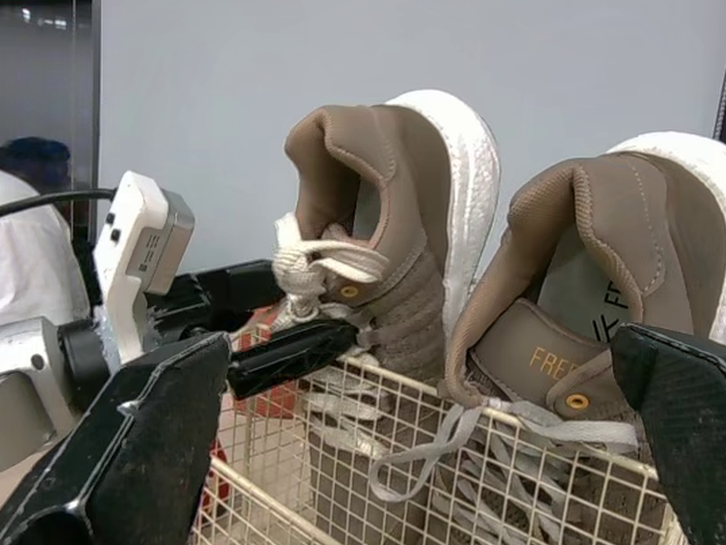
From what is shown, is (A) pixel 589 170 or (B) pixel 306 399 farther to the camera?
(B) pixel 306 399

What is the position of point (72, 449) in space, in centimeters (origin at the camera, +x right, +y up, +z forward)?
(-3.4, -2.1, 6.2)

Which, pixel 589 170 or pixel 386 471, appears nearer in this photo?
pixel 589 170

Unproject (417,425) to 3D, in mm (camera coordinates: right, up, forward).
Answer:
(25, -71, 242)

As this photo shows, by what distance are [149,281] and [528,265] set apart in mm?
154

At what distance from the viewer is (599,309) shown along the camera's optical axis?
0.214m

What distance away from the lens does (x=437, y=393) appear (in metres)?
0.230

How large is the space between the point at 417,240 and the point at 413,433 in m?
0.090

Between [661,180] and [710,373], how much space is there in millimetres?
130

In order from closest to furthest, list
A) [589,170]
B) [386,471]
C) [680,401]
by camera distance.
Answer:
[680,401] < [589,170] < [386,471]

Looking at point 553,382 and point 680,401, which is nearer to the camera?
point 680,401

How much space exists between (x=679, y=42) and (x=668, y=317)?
61.2 centimetres

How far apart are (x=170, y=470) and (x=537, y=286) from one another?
0.174m

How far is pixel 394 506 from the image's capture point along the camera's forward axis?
25.2 centimetres

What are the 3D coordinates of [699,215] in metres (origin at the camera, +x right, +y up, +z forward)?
(0.119, 0.020, 0.182)

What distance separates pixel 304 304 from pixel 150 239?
0.247 ft

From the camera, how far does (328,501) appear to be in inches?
11.21

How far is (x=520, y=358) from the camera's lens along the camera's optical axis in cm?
21.1

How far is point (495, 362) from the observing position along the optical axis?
214 mm

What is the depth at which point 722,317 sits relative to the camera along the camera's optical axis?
182mm

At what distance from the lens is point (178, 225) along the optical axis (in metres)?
0.215

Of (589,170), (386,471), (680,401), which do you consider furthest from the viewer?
(386,471)

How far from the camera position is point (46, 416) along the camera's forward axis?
0.223m
